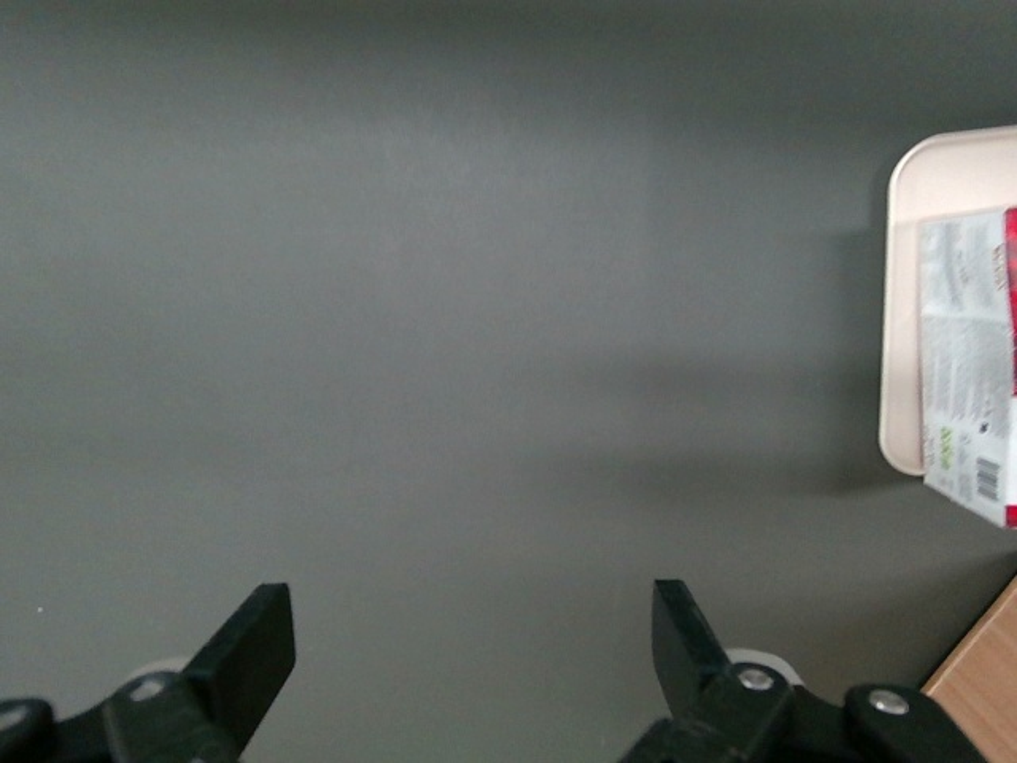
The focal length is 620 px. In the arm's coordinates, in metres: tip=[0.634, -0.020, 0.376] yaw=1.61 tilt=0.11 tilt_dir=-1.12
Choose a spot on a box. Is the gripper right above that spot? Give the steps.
Box: pixel (970, 364)
Where the gripper would land: (540, 360)
Offset right in the image ≈ 0.307 m
Offset up in the image ≈ 0.010 m
Image right, in the arm's axes = (cos(yaw), sin(yaw)) = (cos(1.61), sin(1.61)) = (-0.039, 0.999)
Image up, in the arm's axes = (-sin(yaw), cos(yaw)) = (-0.999, -0.039)
Move = offset right × image right + offset up × image up = 0.307 × (-0.039, 0.999) + 0.010 × (-0.999, -0.039) = (-0.022, 0.306) m
New position = tip + move = (0.634, -0.020) + (-0.022, 0.306) = (0.612, 0.286) m
Length of the move = √((-0.022)² + 0.306²) = 0.307 m
Lined up (within 0.02 m)? 0.307 ≥ 0.02, so no
